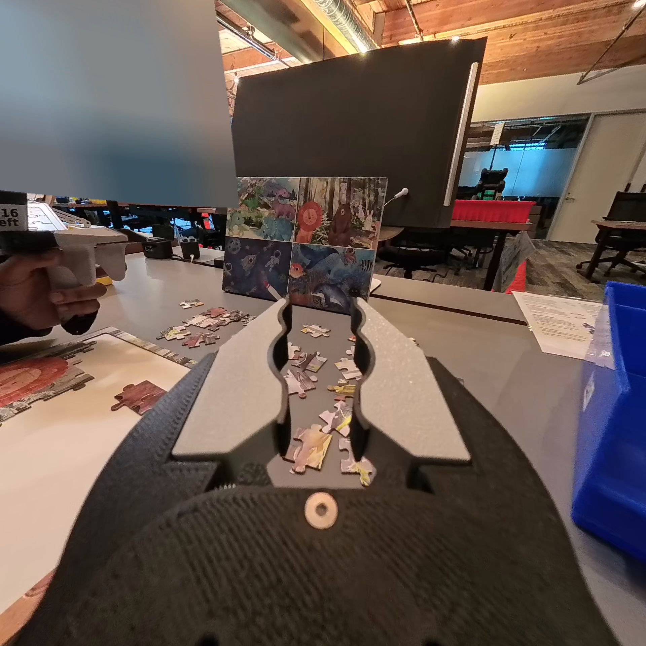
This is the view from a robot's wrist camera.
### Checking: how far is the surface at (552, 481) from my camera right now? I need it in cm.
That's 19.9 cm.

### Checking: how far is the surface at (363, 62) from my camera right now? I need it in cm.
That's 45.4 cm.

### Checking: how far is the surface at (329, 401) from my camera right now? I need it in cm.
That's 27.2 cm.

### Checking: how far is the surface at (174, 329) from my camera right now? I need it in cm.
That's 40.1 cm.

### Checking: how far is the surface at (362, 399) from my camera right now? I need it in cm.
That's 7.7 cm.

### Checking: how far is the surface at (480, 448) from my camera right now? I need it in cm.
That's 6.4 cm.

